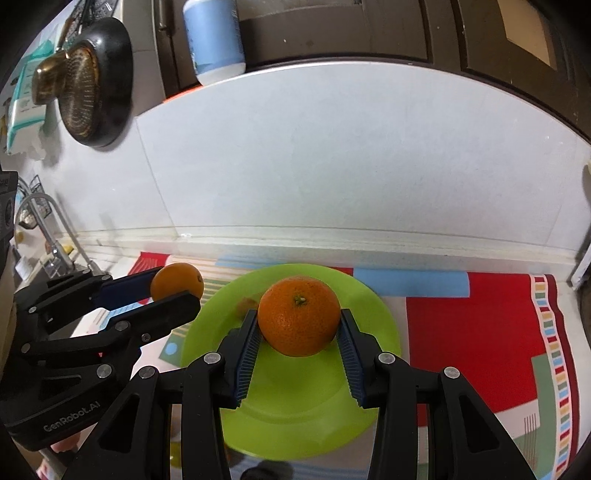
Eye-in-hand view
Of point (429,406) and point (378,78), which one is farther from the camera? point (378,78)
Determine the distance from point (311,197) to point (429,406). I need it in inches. approximately 8.9 in
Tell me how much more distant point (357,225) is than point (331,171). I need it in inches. approximately 1.5 in
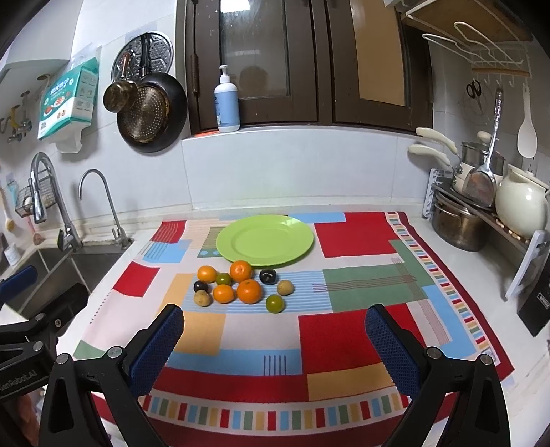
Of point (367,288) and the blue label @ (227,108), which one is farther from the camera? the blue label @ (227,108)
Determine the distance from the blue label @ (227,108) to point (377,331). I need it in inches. approximately 22.2 in
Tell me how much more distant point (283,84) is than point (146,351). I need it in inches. approximately 18.6 in
